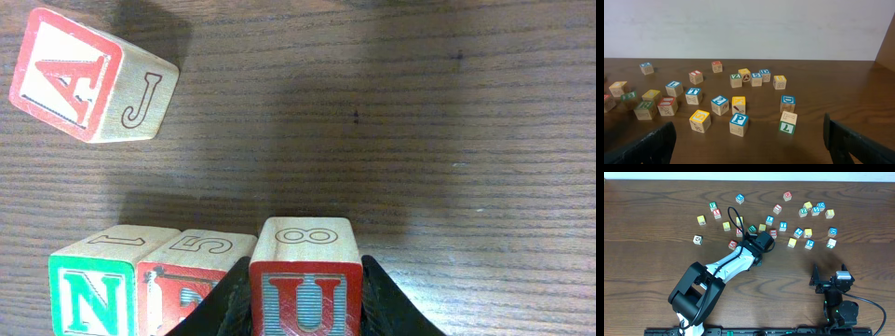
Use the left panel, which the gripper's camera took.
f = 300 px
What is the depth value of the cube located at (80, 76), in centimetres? About 8.4 centimetres from the camera.
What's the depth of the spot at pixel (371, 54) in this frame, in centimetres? Looks like 10.2 centimetres.
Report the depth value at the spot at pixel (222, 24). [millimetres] Close to 107 millimetres.
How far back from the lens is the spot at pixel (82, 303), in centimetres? 9.4 centimetres or so.
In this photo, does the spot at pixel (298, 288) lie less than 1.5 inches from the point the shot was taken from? No.
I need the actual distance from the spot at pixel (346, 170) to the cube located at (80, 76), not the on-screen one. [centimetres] The distance is about 8.6 centimetres.
